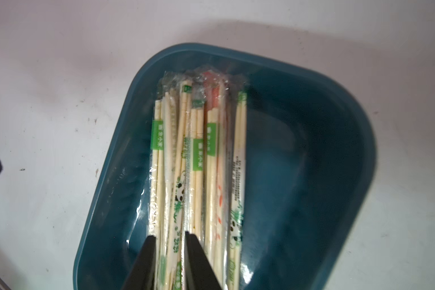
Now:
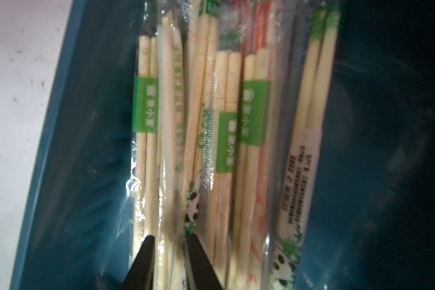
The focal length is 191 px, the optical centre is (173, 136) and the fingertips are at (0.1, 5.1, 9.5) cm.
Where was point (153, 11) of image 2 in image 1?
[161, 90]
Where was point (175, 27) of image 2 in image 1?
[171, 97]
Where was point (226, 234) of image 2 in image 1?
[200, 208]
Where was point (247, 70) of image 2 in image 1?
[208, 117]
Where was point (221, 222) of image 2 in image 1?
[197, 200]
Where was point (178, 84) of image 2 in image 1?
[173, 124]
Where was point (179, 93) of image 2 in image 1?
[174, 129]
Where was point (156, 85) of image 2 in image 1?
[163, 125]
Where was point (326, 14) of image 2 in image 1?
[240, 94]
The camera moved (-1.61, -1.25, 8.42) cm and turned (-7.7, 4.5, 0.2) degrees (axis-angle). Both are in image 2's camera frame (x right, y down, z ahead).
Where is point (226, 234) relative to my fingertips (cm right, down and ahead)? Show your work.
Same point in image 1: (200, 208)
Lens distortion: small
Without the rotation = (200, 208) rotated by (7.7, -4.5, -0.2) degrees = (184, 179)
Shift in y = 179 - 234 = -55 px
Pixels from centre = 179 - 136 = 43 px
Depth = (focal length * move down - pixels from centre * move ahead) / shift = (191 * (-1.25) - 43 * 8.42) / (-55) = (-238.75 - 362.06) / (-55) = -600.81 / (-55) = 10.9 cm
Right of the camera ≈ 3.1 cm
Down from the camera ≈ 5.2 cm
Offset = (right, down, depth) - fingertips = (3.1, 5.2, 10.9) - (0.1, 5.1, 9.5) = (3.0, 0.1, 1.4) cm
Would the fingertips close on that exact spot? maybe
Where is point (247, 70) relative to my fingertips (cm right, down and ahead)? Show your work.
Same point in image 1: (208, 117)
Lens distortion: small
Without the rotation = (208, 117) rotated by (7.7, -4.5, -0.2) degrees = (193, 91)
Shift in x = 193 - 247 = -54 px
Pixels from centre = 193 - 173 = 20 px
Depth = (focal length * move right - pixels from centre * move ahead) / shift = (191 * (-1.61) - 20 * 8.42) / (-54) = (-307.51 - 168.4) / (-54) = -475.91 / (-54) = 8.8 cm
Right of the camera ≈ 3.5 cm
Down from the camera ≈ -2.9 cm
Offset = (right, down, depth) - fingertips = (3.5, -2.9, 8.8) - (0.1, 5.1, 9.5) = (3.4, -8.0, -0.7) cm
Would the fingertips close on that exact spot? no
